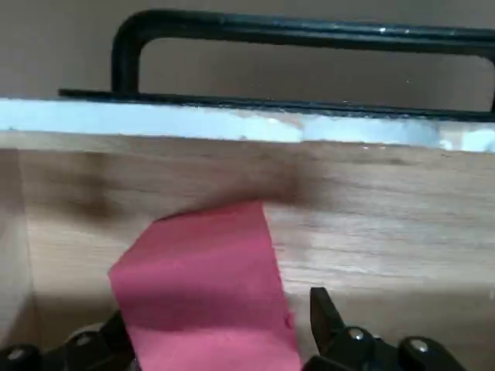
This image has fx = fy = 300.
the red bag near (205,294) lateral displacement ... Left: 0.3 inches
